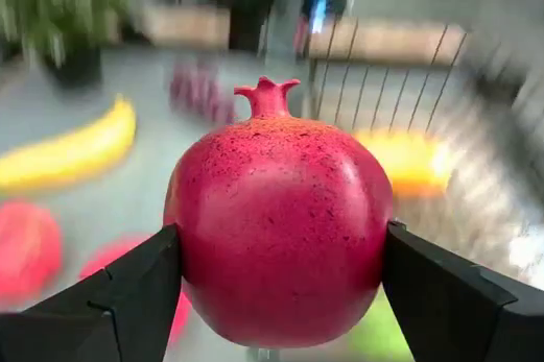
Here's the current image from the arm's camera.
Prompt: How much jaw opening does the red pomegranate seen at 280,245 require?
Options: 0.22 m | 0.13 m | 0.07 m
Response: 0.07 m

